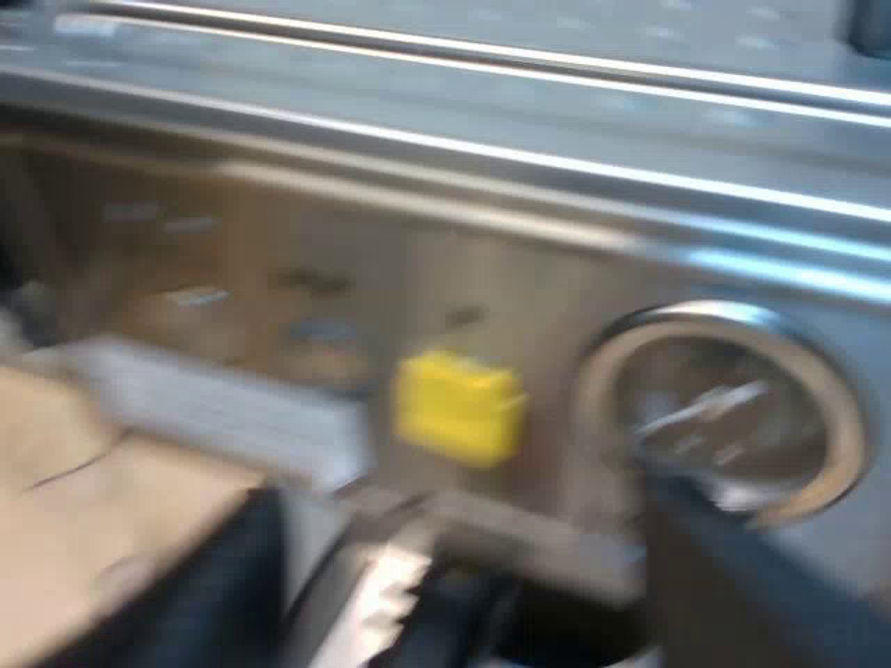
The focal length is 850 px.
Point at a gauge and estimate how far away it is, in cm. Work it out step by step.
Location: (706, 390)
Endpoints: (577, 411), (859, 411)
Size in pixels = 859 − 577 = 282 px
Real size ≈ 4.6 cm
Depth = focal length × real size / size in pixels = 850 × 4.6 / 282 = 13.9 cm
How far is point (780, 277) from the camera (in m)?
0.128
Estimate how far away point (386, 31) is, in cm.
20.7
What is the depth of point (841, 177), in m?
0.131
